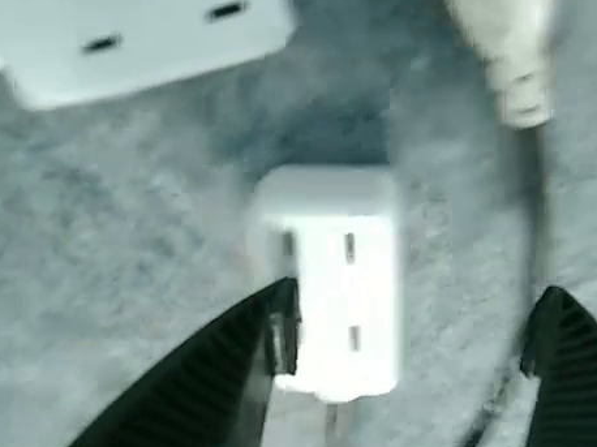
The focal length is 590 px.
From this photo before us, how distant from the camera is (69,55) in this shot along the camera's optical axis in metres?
0.10

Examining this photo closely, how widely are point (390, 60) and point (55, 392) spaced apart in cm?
11.7

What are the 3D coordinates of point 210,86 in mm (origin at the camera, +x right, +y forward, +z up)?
(-18, 119, 28)

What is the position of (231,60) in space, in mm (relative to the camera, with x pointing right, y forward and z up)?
(-11, 97, 27)

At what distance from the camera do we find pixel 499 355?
0.15 m

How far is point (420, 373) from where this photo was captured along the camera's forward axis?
150 mm

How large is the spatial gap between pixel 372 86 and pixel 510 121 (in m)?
0.03

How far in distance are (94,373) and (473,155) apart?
0.349 feet

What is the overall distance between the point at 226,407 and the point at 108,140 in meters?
0.06

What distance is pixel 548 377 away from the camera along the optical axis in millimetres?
94

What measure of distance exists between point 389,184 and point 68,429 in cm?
11.0

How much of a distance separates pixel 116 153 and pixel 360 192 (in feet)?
0.17

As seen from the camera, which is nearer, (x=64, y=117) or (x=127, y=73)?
(x=127, y=73)

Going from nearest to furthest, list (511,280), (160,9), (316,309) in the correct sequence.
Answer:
1. (160,9)
2. (316,309)
3. (511,280)

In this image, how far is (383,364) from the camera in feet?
0.41

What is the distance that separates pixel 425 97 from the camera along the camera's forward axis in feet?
0.39

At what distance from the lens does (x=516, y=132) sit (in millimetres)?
122

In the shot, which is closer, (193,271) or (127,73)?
(127,73)

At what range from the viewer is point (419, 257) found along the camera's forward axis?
136 millimetres

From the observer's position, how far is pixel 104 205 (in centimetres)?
13.2

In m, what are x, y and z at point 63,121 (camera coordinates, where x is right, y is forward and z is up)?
(-0.048, 0.124, 0.021)

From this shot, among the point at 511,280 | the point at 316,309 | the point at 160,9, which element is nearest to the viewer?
the point at 160,9
